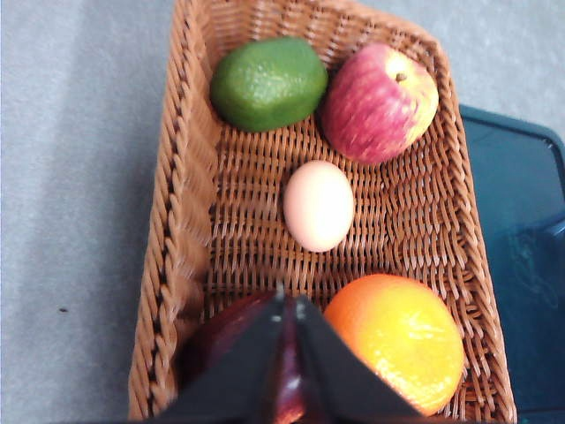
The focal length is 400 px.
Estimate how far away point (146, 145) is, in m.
0.26
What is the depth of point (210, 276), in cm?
23.7
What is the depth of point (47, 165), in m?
0.23
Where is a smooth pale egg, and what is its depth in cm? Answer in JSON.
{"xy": [319, 207], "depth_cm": 23.7}
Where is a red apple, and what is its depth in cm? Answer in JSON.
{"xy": [380, 108], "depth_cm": 24.4}
